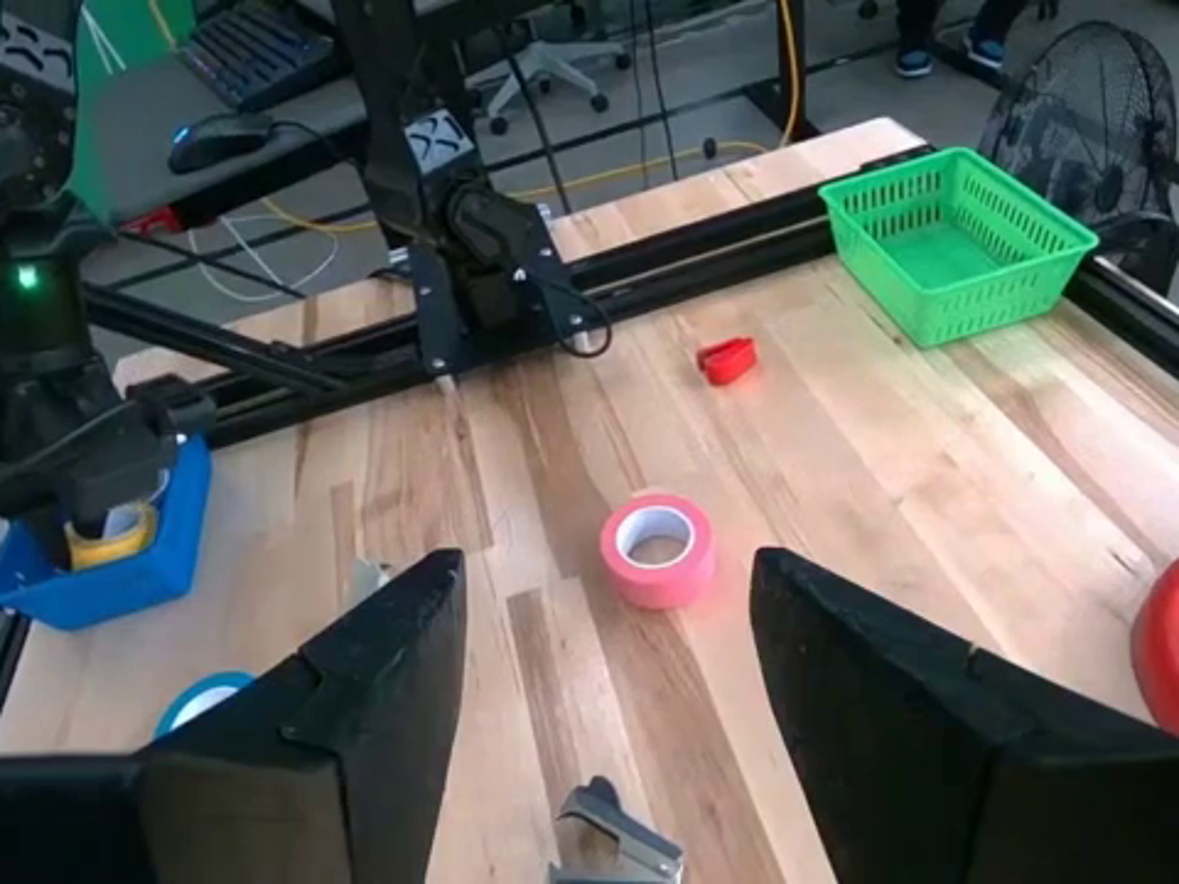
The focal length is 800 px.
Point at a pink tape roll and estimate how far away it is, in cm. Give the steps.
Location: (664, 585)
Edge pixels: (657, 494), (657, 607)
Span in the image = 607 − 494 = 113 px
Actual span ≈ 6.4 cm
Distance from the camera = focal length × actual span / span in the image = 800 × 6.4 / 113 = 45.3 cm
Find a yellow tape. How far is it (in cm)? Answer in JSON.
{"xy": [101, 553], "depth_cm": 49.0}
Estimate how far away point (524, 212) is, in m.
0.57
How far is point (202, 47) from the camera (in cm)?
120.8
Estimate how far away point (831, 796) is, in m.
0.08
